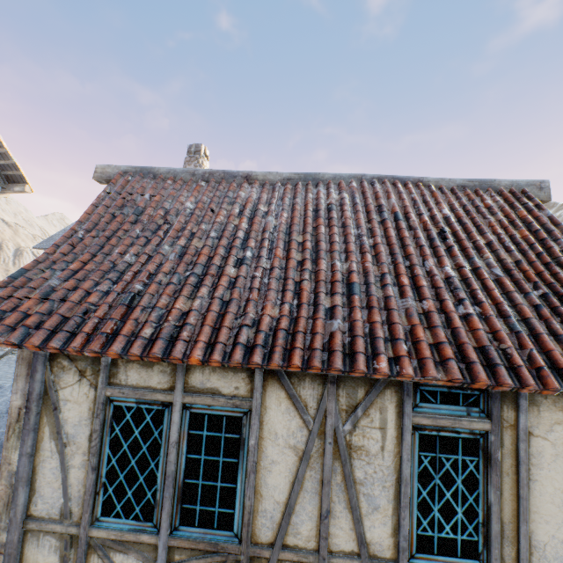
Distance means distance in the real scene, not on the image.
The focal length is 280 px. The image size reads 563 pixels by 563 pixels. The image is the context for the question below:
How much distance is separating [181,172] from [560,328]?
6.07 metres

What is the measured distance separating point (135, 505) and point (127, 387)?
123cm

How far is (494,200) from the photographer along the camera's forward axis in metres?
4.86

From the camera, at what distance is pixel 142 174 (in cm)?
546

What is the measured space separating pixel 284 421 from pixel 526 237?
4279 mm

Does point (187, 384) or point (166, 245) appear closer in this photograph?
point (187, 384)

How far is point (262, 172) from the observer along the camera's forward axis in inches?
212

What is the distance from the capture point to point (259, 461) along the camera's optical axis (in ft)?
9.80

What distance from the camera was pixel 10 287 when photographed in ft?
11.0

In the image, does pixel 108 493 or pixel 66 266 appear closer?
pixel 108 493

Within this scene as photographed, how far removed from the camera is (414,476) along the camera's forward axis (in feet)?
9.50

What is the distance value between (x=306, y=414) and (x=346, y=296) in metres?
1.39

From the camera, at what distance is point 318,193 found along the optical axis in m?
4.96

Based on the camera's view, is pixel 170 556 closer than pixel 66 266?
Yes

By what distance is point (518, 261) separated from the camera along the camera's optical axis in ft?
12.2

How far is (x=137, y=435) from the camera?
10.1ft

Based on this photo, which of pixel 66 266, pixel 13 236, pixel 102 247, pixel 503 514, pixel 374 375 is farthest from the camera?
pixel 13 236

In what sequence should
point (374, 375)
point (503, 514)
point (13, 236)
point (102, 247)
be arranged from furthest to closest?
point (13, 236)
point (102, 247)
point (503, 514)
point (374, 375)

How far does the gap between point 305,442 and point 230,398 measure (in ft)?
3.02

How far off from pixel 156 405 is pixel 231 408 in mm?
840

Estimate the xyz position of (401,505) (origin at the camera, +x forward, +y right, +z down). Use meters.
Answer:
(2.84, 1.21, 2.26)

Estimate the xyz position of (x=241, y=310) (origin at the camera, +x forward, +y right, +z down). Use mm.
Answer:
(3156, -449, 330)

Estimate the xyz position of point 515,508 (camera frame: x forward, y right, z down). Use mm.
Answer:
(2824, 2343, 2273)
